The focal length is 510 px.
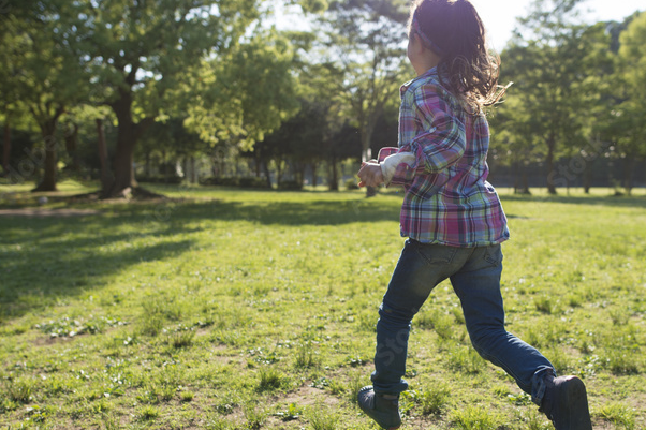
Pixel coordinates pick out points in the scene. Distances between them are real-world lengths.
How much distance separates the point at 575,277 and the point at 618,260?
2.09 m

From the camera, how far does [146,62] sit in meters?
17.6

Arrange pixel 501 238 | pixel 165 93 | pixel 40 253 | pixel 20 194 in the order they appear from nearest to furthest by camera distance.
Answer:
pixel 501 238
pixel 40 253
pixel 165 93
pixel 20 194

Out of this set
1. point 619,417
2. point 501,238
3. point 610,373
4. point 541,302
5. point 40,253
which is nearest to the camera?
point 501,238

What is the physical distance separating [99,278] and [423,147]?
600 cm

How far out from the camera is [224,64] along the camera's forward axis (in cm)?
1938

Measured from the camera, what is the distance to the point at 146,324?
4.84 meters

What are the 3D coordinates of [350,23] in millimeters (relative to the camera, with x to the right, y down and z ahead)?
(1666, -12093, 31186)

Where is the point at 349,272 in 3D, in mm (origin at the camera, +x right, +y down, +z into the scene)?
(353, 803, 7279)

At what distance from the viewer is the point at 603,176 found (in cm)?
7072

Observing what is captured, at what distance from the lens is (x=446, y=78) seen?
2527 mm

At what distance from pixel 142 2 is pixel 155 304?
15.2 metres

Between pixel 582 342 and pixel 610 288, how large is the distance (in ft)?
8.30

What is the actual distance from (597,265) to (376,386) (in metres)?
6.67

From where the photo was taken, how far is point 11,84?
19343 millimetres

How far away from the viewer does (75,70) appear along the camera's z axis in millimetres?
15802

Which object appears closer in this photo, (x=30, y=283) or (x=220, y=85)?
(x=30, y=283)

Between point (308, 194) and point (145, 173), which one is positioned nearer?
point (308, 194)

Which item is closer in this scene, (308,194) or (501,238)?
(501,238)

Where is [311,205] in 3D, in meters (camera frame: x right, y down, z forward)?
(-0.56, -0.48, 22.83)

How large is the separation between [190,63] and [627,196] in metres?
33.6

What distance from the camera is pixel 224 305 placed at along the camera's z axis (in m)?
5.62

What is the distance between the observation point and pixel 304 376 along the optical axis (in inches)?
150
